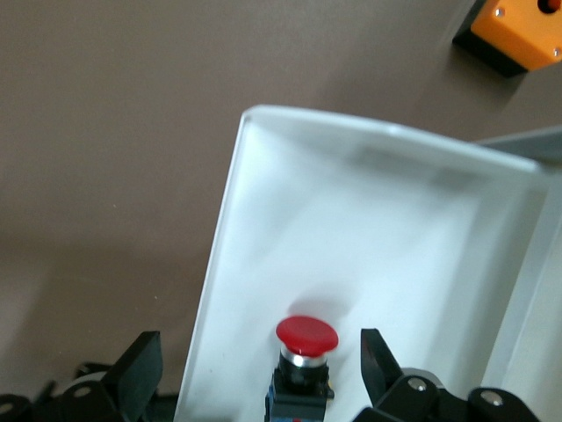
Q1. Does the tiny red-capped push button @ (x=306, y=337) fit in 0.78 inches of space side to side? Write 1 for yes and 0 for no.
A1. 0

